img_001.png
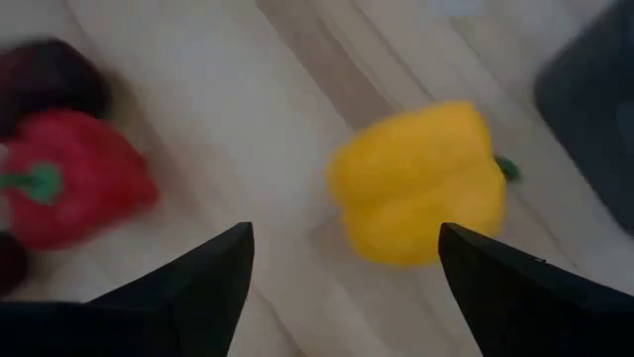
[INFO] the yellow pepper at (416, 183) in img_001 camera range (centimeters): 14.6
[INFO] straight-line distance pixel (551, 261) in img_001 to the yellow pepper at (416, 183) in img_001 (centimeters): 11.2
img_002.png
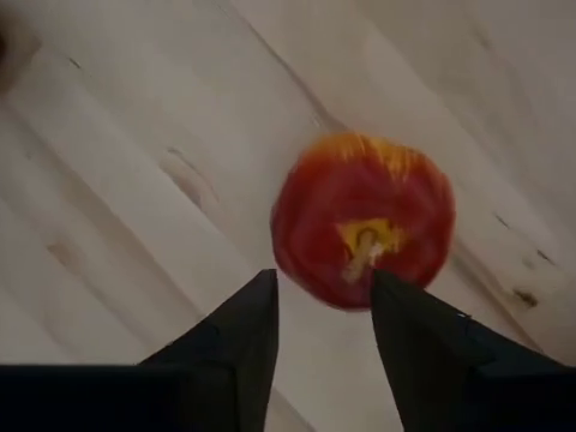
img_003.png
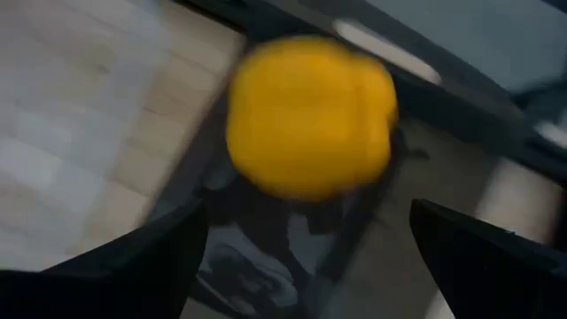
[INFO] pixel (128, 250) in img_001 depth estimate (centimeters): 23.2
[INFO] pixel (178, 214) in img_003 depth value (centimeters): 8.9
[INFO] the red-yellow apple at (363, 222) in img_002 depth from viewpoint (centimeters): 14.0
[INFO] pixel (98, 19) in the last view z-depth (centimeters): 19.7
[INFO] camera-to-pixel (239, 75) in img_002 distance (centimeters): 21.4
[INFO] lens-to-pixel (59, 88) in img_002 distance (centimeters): 22.8
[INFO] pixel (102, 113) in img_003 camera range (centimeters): 19.5
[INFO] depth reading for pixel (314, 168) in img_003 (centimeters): 13.2
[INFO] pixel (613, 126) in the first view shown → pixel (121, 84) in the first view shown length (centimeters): 29.5
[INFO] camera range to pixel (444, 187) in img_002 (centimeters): 14.8
